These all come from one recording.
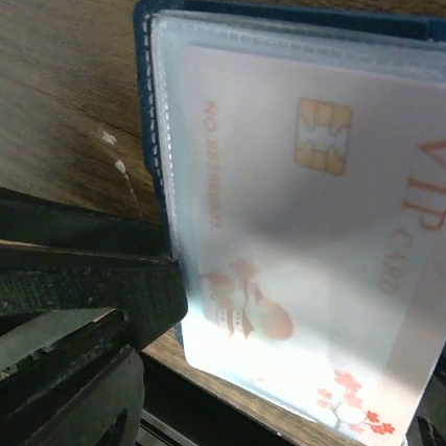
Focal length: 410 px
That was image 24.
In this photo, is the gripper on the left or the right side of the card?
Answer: left
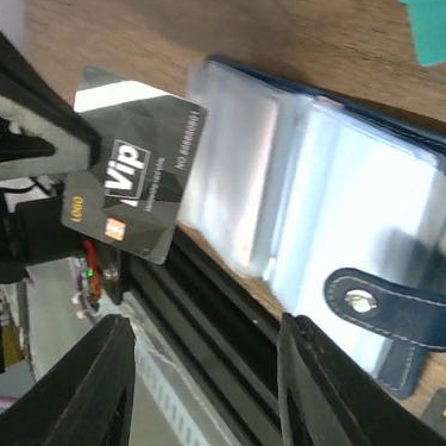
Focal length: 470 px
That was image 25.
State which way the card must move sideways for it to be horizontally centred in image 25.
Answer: right
